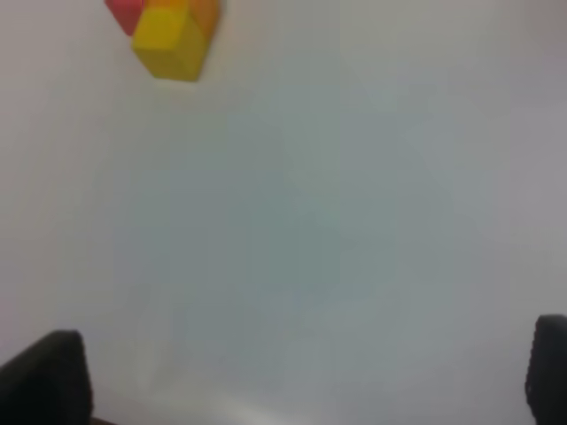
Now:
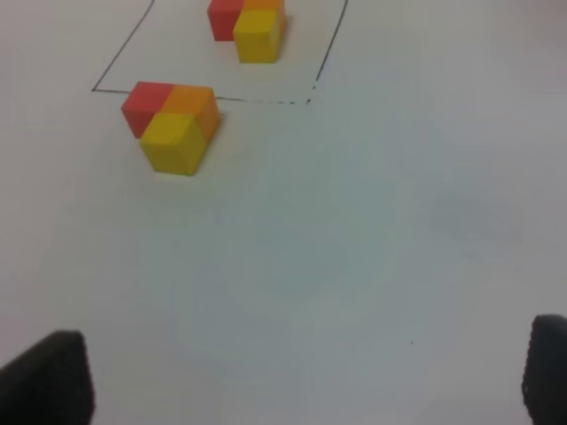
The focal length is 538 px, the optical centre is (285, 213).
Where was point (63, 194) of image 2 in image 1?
[52, 106]
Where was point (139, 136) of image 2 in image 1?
[130, 34]
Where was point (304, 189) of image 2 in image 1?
[320, 96]
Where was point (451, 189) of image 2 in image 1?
[489, 92]
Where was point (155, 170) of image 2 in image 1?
[151, 74]
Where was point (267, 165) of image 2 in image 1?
[277, 66]
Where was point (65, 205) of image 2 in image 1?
[56, 120]
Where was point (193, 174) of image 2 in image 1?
[194, 80]
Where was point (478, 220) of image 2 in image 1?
[519, 130]
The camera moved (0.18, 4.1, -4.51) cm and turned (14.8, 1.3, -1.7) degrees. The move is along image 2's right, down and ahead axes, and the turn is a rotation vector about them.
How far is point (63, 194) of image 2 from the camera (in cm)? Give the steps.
Same point in image 1: (52, 106)
Lens distortion: small
With the camera's turn undone = (52, 106) rotated by (-14.8, -1.3, 1.7) degrees = (43, 239)
Disparity in y = 239 - 194 = 45 px
Pixels from centre = 239 - 213 = 26 px
Depth = (focal length * move down - pixels from centre * move ahead) / disparity = (538 * 4.1 - 26 * (-4.51)) / 45 = (2205.8 - (-117.26)) / 45 = 2323.06 / 45 = 51.6 cm
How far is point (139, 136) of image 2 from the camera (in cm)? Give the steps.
Same point in image 1: (130, 34)
Lens distortion: small
With the camera's turn undone = (130, 34) rotated by (-14.8, -1.3, 1.7) degrees = (128, 174)
Disparity in y = 174 - 136 = 38 px
Pixels from centre = 174 - 213 = -39 px
Depth = (focal length * move down - pixels from centre * move ahead) / disparity = (538 * 4.1 - (-39) * (-4.51)) / 38 = (2205.8 - 175.89) / 38 = 2029.91 / 38 = 53.4 cm
